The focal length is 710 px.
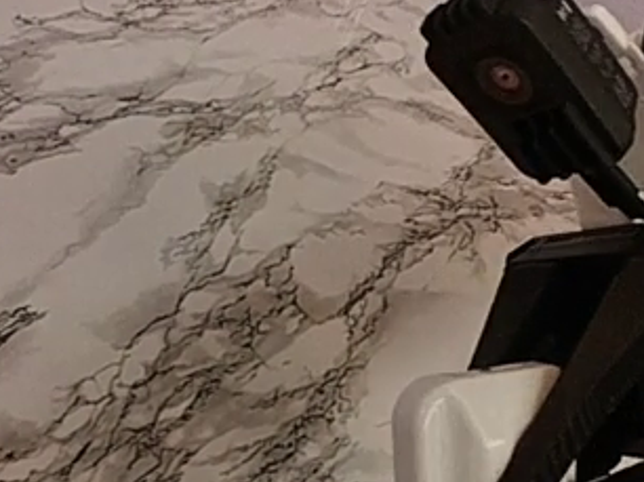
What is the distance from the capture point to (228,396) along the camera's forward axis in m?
0.34

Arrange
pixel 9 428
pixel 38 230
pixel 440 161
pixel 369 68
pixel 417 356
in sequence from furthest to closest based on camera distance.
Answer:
pixel 369 68, pixel 440 161, pixel 417 356, pixel 38 230, pixel 9 428

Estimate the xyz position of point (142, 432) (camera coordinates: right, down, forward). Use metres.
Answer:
(-0.084, 0.087, 0.312)

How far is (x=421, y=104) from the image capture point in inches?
22.26

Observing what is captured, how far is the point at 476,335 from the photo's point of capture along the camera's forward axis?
420 mm

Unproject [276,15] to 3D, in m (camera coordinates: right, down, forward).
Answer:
(-0.039, -0.191, 0.585)

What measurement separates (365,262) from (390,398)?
9.2 centimetres

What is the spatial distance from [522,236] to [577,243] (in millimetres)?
312

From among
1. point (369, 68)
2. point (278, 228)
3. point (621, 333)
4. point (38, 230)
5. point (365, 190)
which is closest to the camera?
point (621, 333)

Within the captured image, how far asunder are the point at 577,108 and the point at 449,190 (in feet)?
1.14

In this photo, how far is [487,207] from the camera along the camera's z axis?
50.5cm

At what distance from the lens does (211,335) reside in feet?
1.18

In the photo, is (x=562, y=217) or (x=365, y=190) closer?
(x=365, y=190)

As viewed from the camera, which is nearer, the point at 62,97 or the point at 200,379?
the point at 200,379

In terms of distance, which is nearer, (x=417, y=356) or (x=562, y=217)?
(x=417, y=356)

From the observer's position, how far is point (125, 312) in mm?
352

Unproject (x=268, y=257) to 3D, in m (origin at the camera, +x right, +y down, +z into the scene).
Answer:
(-0.031, 0.010, 0.406)

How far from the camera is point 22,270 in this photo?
34.8 centimetres

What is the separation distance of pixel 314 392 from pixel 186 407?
2.67 inches

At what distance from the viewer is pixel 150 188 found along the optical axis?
1.352 feet

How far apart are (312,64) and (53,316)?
0.30m

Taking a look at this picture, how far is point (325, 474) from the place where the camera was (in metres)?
0.33

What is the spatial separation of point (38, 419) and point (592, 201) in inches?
9.80
